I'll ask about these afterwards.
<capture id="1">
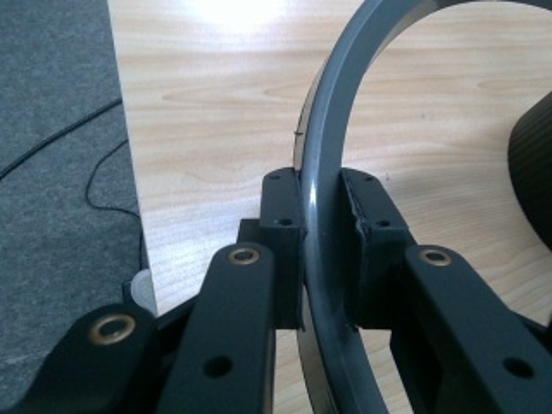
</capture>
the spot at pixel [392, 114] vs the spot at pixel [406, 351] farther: The spot at pixel [392, 114].
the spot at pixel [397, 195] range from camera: 28 centimetres.
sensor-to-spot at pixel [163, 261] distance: 23 centimetres.
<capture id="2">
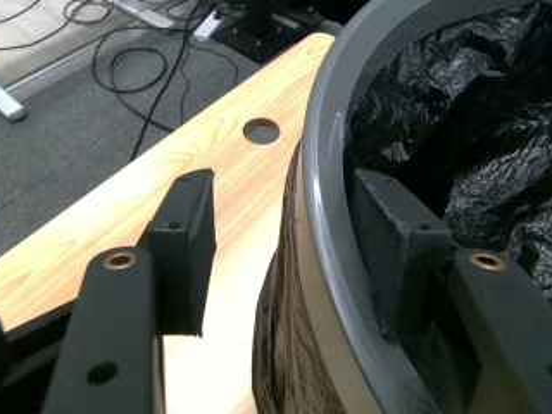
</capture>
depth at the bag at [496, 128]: 21 centimetres.
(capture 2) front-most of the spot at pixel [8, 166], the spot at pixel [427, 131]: The spot at pixel [427, 131].
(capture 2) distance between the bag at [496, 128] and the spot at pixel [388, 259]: 17 centimetres.
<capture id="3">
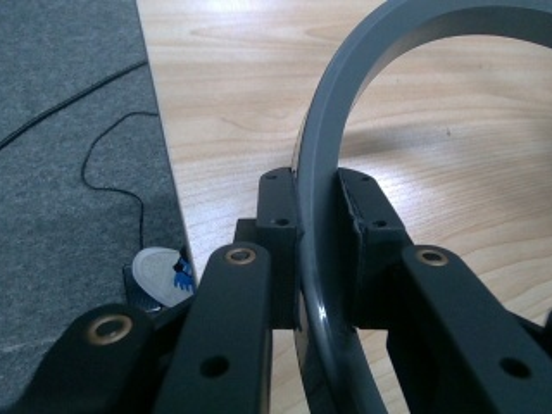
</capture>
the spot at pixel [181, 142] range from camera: 20 centimetres.
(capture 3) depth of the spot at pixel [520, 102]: 28 centimetres.
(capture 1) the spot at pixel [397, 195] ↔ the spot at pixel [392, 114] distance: 8 centimetres.
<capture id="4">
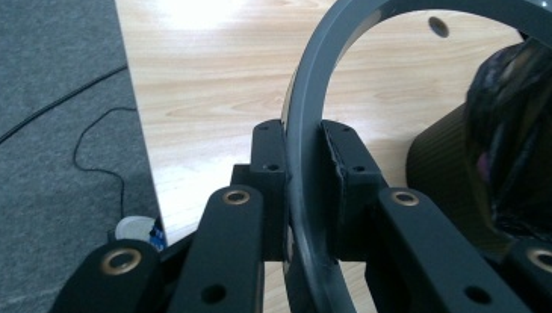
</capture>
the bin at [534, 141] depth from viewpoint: 27 centimetres.
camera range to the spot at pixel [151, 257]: 6 centimetres.
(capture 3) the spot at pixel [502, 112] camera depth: 27 centimetres.
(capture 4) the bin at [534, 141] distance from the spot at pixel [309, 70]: 26 centimetres.
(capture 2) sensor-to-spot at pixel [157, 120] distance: 137 centimetres.
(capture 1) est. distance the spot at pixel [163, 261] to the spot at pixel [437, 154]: 23 centimetres.
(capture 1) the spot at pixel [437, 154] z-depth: 31 centimetres.
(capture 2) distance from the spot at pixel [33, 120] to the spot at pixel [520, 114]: 155 centimetres.
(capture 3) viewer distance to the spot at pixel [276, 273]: 8 centimetres.
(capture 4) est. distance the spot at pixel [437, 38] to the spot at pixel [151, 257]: 67 centimetres.
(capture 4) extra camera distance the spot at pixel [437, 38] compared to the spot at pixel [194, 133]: 24 centimetres.
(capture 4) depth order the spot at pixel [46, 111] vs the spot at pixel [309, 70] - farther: The spot at pixel [46, 111].
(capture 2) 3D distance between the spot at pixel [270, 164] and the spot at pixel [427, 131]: 28 centimetres.
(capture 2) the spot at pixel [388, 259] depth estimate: 8 centimetres.
